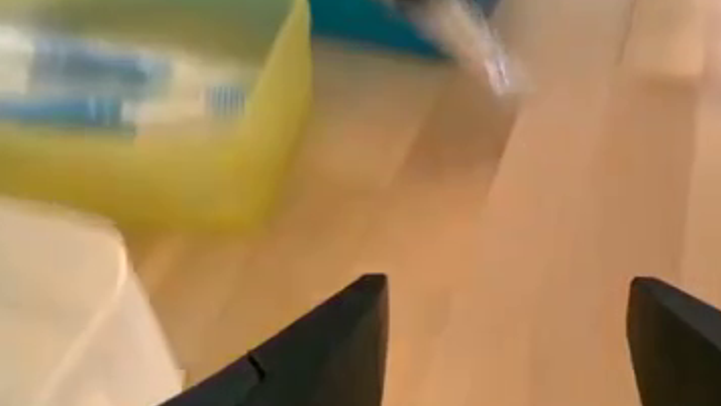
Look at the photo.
Find the distance between the point at <473, 122> and the camera. A rough figure will do.
Answer: Approximately 35 cm.
Find the distance between the point at <136, 344> and the camera. A rough figure will do.
Answer: Approximately 22 cm.
Find the distance between the point at <439, 346> and the camera. A rough figure will do.
Answer: Approximately 27 cm.
Find the distance between the point at <616, 301> and the camera. A rough figure will do.
Answer: Approximately 27 cm.
Find the distance between the point at <9, 386> and the camera. A rough figure will do.
Answer: Approximately 28 cm.
Find the distance between the point at <51, 53> and the camera. A rough figure will do.
Answer: Approximately 31 cm.
Camera distance of the point at <328, 29>? A rough figure will do.
Answer: Approximately 41 cm.
I'd like to know the distance between the point at <473, 122> and the point at <616, 301>. A rough figure will do.
Answer: Approximately 13 cm.
